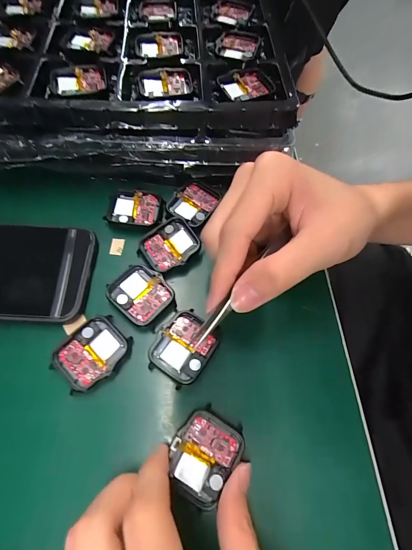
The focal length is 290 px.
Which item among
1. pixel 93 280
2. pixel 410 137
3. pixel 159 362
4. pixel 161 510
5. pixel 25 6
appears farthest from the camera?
pixel 410 137

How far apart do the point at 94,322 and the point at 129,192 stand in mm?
117

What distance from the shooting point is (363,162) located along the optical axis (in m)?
1.443

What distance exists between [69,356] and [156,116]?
0.182 m

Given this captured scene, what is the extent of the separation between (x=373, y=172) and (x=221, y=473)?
5.650 ft

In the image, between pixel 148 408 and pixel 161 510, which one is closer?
pixel 161 510

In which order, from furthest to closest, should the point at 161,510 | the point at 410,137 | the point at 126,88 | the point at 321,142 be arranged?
the point at 410,137
the point at 321,142
the point at 126,88
the point at 161,510

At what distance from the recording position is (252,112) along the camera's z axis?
8.54 inches

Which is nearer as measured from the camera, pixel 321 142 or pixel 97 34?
pixel 97 34

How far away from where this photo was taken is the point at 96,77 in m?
0.234

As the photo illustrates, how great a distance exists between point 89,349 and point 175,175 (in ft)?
0.525

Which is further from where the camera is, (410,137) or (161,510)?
(410,137)

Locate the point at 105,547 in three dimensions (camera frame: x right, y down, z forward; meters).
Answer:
(-0.039, 0.106, 0.113)

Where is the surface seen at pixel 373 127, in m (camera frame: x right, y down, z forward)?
(0.757, -0.663, 1.304)

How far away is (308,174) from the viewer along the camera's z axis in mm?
175

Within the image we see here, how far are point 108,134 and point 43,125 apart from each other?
48 millimetres

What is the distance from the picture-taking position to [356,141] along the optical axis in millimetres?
1335

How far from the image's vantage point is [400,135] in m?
1.374

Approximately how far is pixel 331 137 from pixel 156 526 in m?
1.452

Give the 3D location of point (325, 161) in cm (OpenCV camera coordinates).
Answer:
(57.0, -54.0, 137.5)

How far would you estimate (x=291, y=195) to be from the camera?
17.1 cm

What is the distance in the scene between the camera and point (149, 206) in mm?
246

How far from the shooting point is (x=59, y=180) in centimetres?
26.5
